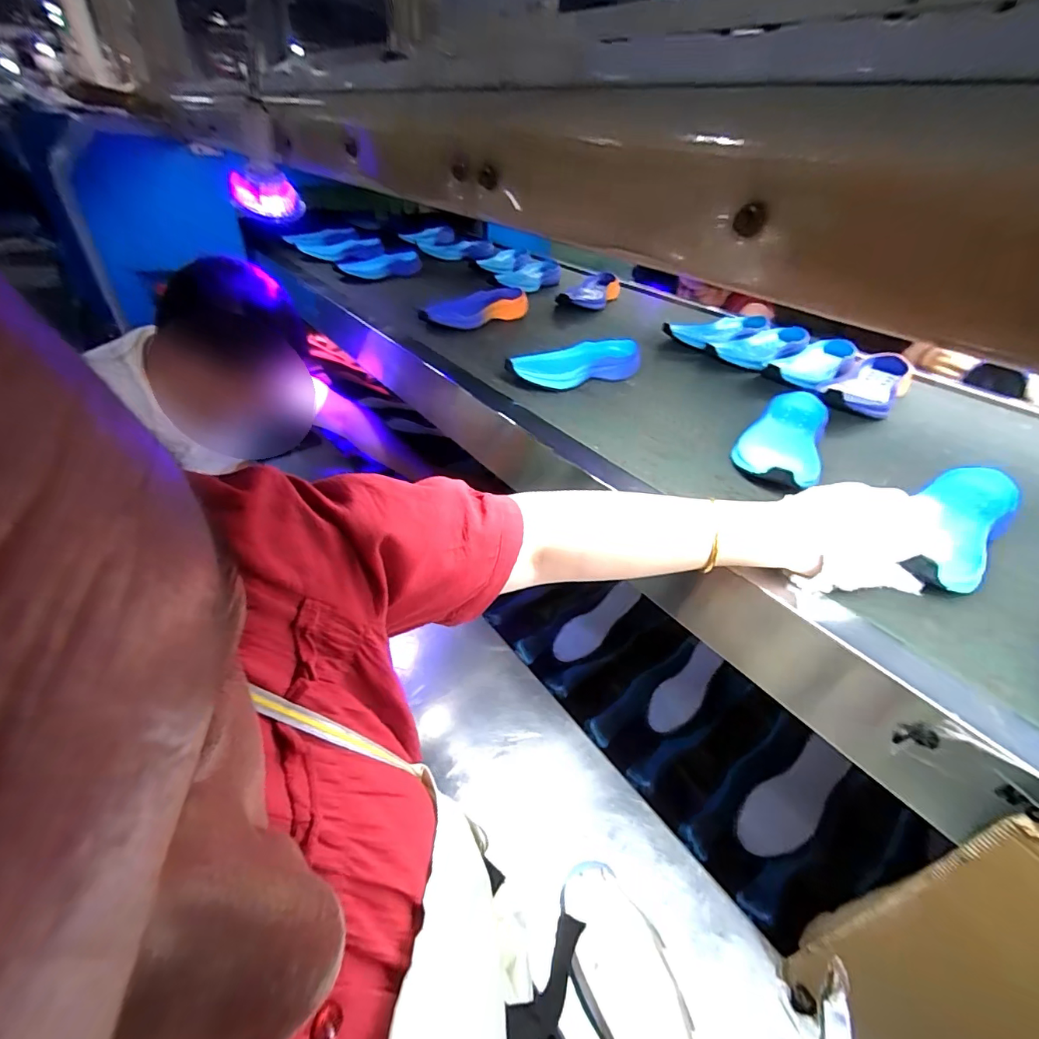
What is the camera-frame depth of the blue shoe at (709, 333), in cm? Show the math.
Opposite edges: (666, 334), (769, 322)
Actual size parallel to the image plane ≈ 19.7 cm
Apparent size = √((769 − 666)² + (334 − 322)²) = 104 px
Focal length ≈ 470 px
Depth = focal length × actual size / apparent size = 470 × 19.7 / 104 = 89.0 cm
